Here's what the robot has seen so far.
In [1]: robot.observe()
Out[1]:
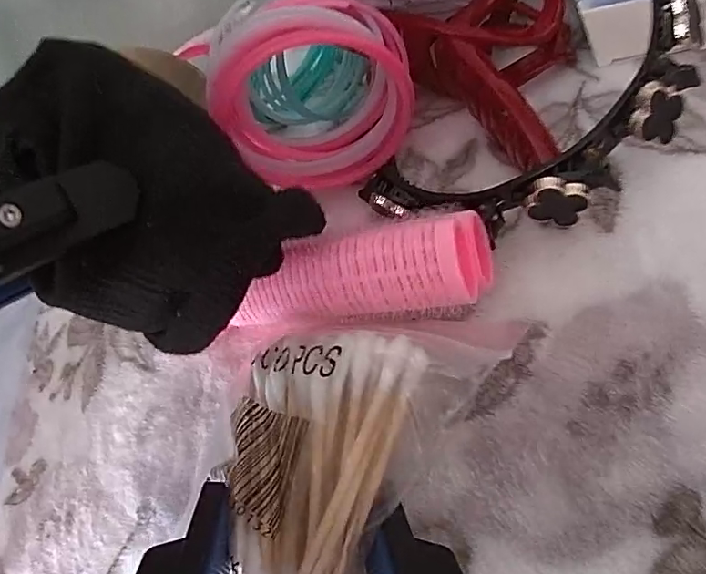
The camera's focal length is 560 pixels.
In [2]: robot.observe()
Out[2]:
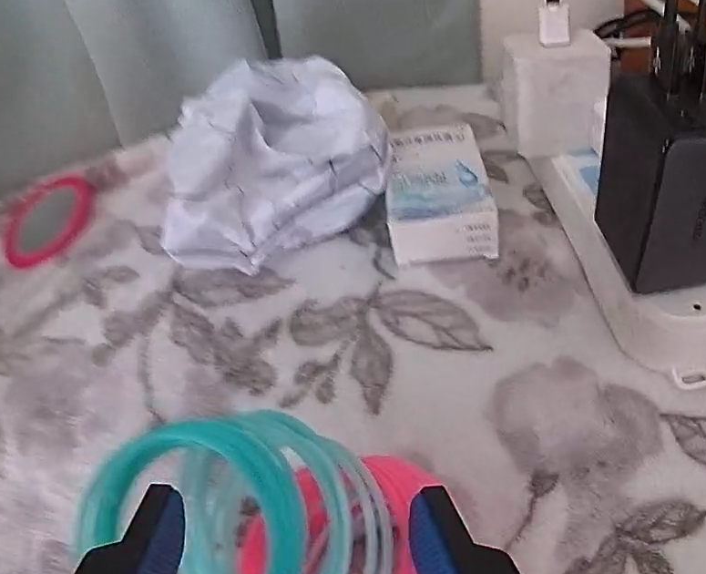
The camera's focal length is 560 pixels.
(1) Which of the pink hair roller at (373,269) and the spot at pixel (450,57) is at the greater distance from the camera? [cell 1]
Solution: The spot at pixel (450,57)
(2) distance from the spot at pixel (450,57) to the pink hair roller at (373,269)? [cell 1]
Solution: Approx. 7.9 centimetres
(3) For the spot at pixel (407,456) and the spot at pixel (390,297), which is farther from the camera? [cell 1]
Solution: The spot at pixel (390,297)
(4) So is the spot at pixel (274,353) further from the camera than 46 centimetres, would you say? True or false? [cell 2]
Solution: False
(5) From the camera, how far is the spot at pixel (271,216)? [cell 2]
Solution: Approx. 22.3 centimetres
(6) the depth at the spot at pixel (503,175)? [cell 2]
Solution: Approx. 26.9 centimetres
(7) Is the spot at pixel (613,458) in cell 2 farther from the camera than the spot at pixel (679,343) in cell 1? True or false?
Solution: True
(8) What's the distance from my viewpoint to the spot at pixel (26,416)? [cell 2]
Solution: Approx. 21.8 centimetres
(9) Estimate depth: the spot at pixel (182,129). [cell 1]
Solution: Approx. 11.5 centimetres
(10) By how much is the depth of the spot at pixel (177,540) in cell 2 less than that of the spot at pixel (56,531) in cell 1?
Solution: 5.9 centimetres
